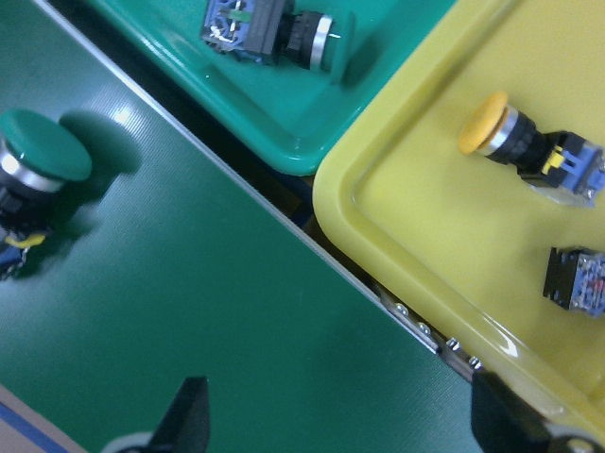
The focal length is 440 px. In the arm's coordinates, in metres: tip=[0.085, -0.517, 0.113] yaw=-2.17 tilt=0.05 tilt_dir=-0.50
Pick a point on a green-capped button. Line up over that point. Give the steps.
Green-capped button: pixel (43, 145)
Spot straight below the gripper: (330, 342)
Offset right in the image: about -0.116 m
Offset up in the image: about 0.093 m
Image right, in the arm's axes = (cos(yaw), sin(yaw)) = (cos(-2.17), sin(-2.17)) = (-0.564, -0.826)
Image up, in the arm's axes = (-sin(yaw), cos(yaw)) = (0.826, -0.564)
Move = offset right * image right + offset up * image up = -0.116 * (-0.564, -0.826) + 0.093 * (0.826, -0.564) = (0.142, 0.043) m
Target = tip + move = (0.085, -0.517) + (0.142, 0.043) = (0.227, -0.474) m
Length of the move = sqrt(0.142^2 + 0.043^2) = 0.148 m
Lined up before moving (within 0.02 m)? 0.148 >= 0.02, so no
